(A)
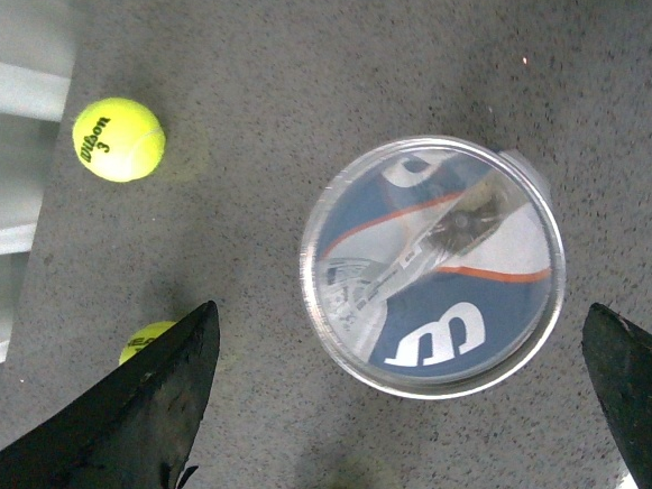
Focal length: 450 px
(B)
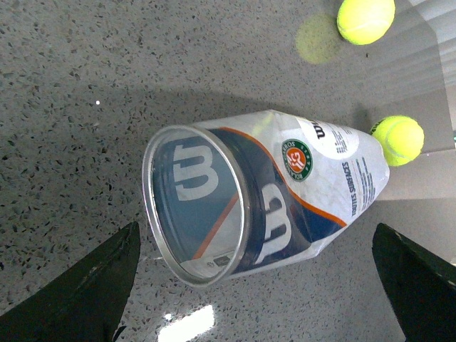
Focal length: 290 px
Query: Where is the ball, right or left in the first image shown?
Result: Left.
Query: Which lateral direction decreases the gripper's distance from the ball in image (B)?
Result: Right.
